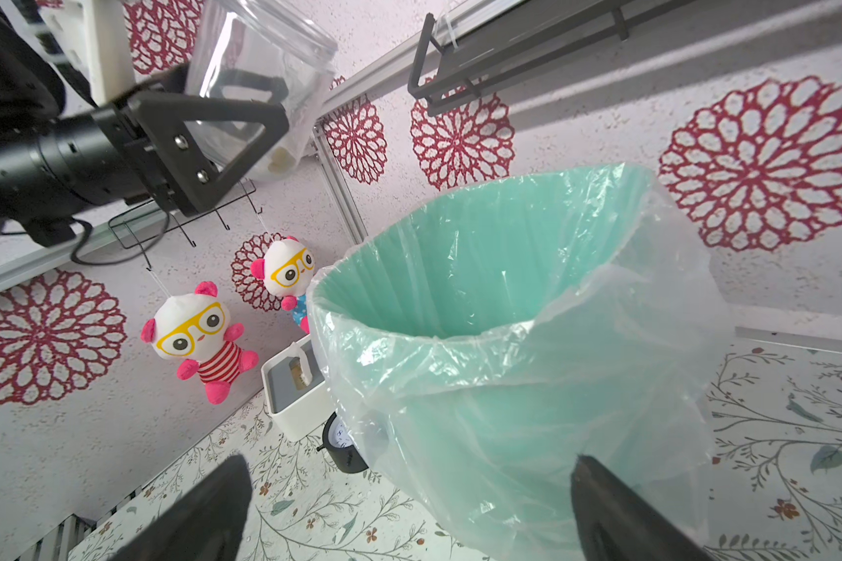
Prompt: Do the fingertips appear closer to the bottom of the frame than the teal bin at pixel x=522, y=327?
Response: Yes.

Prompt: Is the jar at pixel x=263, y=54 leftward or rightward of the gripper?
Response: Left, that's it.

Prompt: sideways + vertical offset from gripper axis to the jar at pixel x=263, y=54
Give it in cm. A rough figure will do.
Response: Go 9 cm to the left and 12 cm up.

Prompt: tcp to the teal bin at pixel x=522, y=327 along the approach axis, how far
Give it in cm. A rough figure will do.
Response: Looks like 4 cm.

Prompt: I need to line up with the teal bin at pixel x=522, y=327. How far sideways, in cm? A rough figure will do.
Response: About 4 cm to the right.

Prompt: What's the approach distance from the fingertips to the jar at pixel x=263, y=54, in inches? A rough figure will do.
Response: 7 in or so.

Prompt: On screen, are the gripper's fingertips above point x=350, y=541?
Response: Yes.

